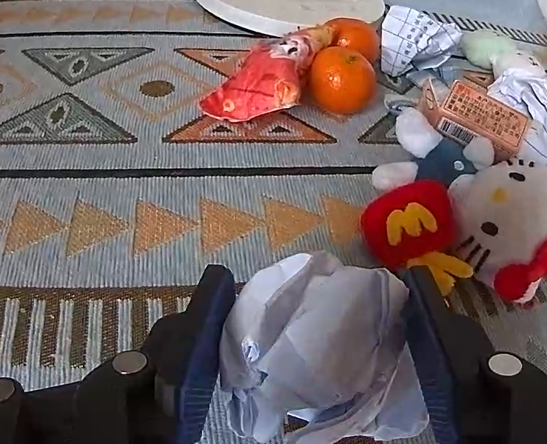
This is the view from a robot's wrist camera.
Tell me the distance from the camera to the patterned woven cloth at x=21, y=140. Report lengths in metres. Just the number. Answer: 0.193
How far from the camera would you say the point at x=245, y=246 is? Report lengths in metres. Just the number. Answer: 0.178
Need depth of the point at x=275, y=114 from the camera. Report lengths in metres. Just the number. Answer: 0.236
